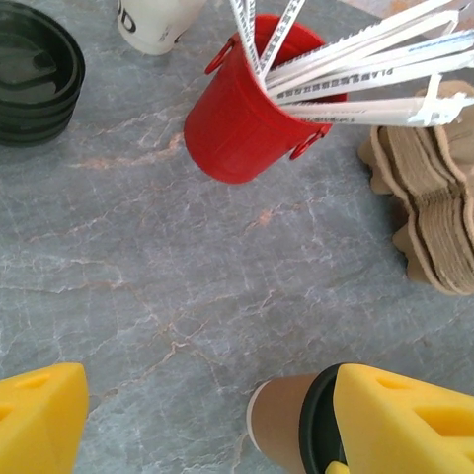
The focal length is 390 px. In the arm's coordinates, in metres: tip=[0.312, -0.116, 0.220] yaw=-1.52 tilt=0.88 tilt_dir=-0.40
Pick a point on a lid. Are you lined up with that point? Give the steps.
Lid: at (319, 434)
Where the gripper would land, going straight down: (76, 370)
Gap right in the image ≈ 0.128 m
Gap up in the image ≈ -0.037 m
Image right, in the arm's axes = (cos(yaw), sin(yaw)) = (cos(-1.52), sin(-1.52)) = (0.051, -0.999)
Image up, in the arm's axes = (-sin(yaw), cos(yaw)) = (0.999, 0.051)
Move = gap right × image right + gap up × image up = 0.128 × (0.051, -0.999) + (-0.037) × (0.999, 0.051) = (-0.030, -0.130) m
New position = tip + move = (0.312, -0.116) + (-0.030, -0.130) = (0.282, -0.246) m
Length of the move = √((-0.030)² + (-0.130)²) = 0.133 m
Lined up (within 0.02 m)? 0.133 ≥ 0.02, so no
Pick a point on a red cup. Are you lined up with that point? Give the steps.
Red cup: at (237, 132)
Where the gripper would land, going straight down: (76, 370)
Gap right in the image ≈ 0.096 m
Gap up in the image ≈ 0.179 m
Image right, in the arm's axes = (cos(yaw), sin(yaw)) = (cos(-1.52), sin(-1.52)) = (0.051, -0.999)
Image up, in the arm's axes = (-sin(yaw), cos(yaw)) = (0.999, 0.051)
Move = gap right × image right + gap up × image up = 0.096 × (0.051, -0.999) + 0.179 × (0.999, 0.051) = (0.184, -0.087) m
New position = tip + move = (0.312, -0.116) + (0.184, -0.087) = (0.496, -0.203) m
Length of the move = √(0.184² + (-0.087)²) = 0.204 m
Lined up (within 0.02 m)? 0.204 ≥ 0.02, so no
